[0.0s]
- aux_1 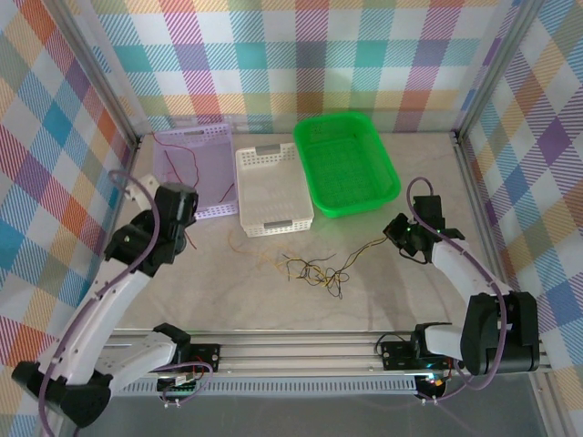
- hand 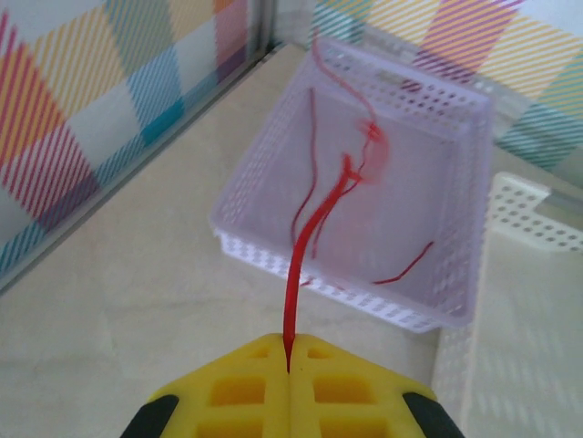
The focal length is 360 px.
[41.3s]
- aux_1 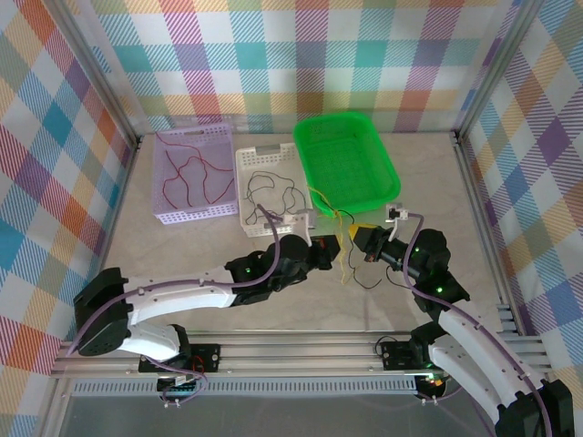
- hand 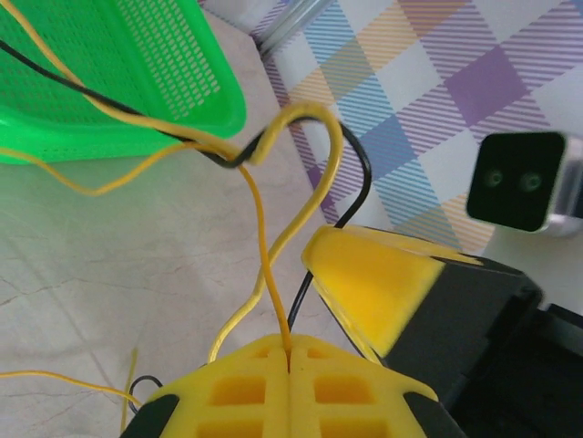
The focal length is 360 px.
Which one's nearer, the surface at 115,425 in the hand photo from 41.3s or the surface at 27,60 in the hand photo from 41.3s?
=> the surface at 115,425 in the hand photo from 41.3s
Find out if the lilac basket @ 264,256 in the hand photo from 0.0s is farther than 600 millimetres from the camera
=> no
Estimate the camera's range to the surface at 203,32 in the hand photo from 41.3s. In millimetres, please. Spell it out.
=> three hundred ninety millimetres
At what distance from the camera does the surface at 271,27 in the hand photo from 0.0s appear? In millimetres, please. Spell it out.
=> six hundred eight millimetres
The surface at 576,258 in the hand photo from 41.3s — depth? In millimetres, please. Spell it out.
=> one hundred forty millimetres
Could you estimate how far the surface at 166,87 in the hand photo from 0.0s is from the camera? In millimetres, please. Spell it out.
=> four hundred ninety-three millimetres
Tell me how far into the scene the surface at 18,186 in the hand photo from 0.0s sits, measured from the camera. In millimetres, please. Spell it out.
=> three hundred sixty-four millimetres
